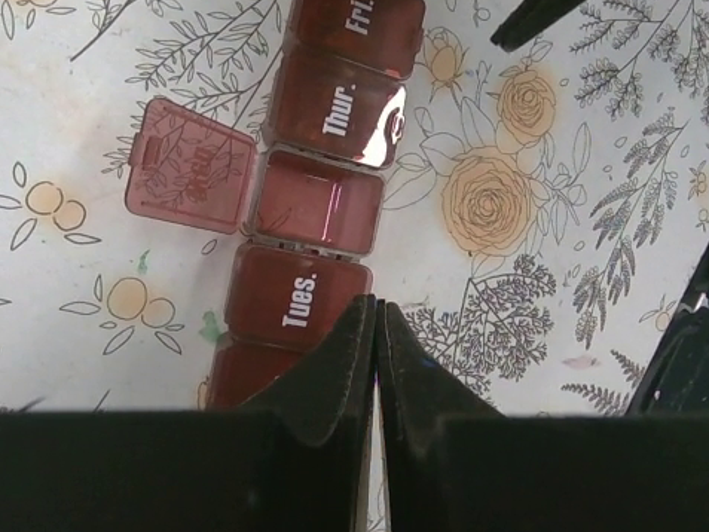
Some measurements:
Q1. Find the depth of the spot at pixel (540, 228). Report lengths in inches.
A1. 8.8 inches

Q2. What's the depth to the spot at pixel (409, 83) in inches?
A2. 7.9 inches

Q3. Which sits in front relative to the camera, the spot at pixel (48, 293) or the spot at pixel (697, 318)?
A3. the spot at pixel (48, 293)

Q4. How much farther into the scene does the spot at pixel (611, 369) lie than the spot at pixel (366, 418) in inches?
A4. 6.3 inches

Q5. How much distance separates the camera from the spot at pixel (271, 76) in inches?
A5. 7.3 inches

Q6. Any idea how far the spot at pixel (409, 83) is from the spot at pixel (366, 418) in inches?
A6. 5.8 inches

